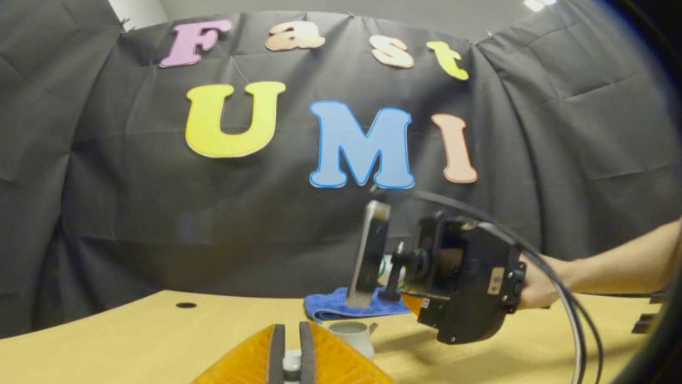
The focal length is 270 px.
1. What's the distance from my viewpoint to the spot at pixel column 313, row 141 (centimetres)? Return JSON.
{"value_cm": 83.4}
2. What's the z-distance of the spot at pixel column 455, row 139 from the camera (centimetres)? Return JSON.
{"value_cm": 97.8}
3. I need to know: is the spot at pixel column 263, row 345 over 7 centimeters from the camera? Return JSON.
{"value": true}
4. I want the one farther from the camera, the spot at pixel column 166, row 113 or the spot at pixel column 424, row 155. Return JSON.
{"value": "spot at pixel column 424, row 155"}
